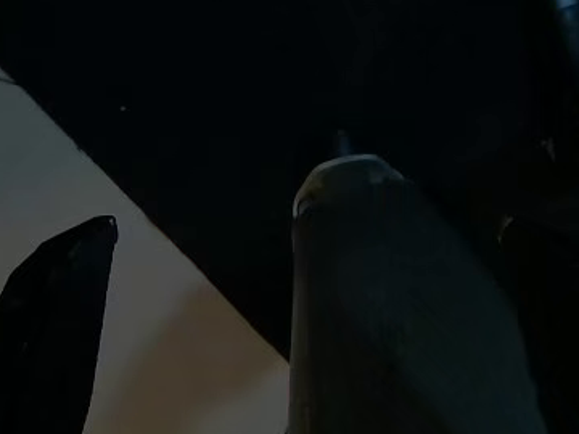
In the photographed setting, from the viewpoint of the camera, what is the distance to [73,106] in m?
0.602

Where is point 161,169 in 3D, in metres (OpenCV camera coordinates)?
(-0.123, -0.045, 0.618)

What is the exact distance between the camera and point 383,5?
57.9 centimetres

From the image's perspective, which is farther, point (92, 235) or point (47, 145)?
point (47, 145)

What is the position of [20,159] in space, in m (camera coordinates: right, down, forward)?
(-0.263, -0.055, 0.625)

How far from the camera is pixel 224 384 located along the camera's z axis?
691mm

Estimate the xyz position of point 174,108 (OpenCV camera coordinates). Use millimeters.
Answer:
(-109, -101, 603)

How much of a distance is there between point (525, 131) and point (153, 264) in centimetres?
37.5

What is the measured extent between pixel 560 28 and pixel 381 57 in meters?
0.153

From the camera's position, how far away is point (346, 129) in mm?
608

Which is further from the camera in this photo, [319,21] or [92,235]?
[319,21]

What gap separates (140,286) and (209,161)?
15.0cm

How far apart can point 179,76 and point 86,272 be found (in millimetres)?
527

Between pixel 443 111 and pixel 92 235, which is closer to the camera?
pixel 92 235

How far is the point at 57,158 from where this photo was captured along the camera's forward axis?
0.623 meters

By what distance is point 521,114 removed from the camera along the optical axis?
0.596 meters

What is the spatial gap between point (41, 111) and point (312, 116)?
0.257 meters

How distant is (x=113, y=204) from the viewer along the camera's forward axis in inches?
24.92

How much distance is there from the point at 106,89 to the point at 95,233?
0.531m

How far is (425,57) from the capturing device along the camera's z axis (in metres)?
0.590

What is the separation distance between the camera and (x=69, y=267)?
3.41 inches
